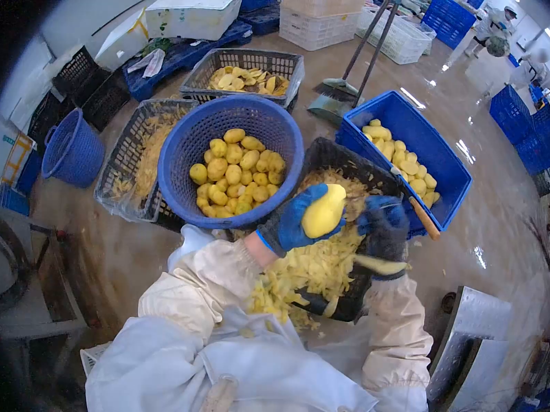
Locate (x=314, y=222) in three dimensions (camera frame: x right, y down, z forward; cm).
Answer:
(6.7, 2.8, 35.2)

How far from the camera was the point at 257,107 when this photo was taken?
678 mm

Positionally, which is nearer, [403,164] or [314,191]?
[314,191]

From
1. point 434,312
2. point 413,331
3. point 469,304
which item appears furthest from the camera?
point 434,312

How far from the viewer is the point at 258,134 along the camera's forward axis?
81.4 cm

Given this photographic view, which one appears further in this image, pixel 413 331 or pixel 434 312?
pixel 434 312

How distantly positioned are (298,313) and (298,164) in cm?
59.1

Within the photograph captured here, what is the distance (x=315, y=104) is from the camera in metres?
1.075

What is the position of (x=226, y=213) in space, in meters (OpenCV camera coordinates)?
(-0.174, 0.024, 0.749)

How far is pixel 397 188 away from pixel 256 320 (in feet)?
1.998

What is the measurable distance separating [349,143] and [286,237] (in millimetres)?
630

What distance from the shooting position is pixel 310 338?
0.774 meters

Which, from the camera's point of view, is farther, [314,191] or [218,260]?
[314,191]

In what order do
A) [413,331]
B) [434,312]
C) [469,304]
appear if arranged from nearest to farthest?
[413,331] < [469,304] < [434,312]

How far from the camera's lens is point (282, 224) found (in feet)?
1.129

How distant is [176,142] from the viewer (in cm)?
63.8

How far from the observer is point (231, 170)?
2.597ft

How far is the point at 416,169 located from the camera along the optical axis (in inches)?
35.41

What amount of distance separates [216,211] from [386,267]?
0.589 metres

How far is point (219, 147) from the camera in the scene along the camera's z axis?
75.1 cm

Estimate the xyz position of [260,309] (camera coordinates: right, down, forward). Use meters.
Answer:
(-0.043, 0.270, 0.507)

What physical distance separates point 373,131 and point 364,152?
12.78 inches

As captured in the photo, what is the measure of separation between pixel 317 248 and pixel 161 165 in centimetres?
57.9
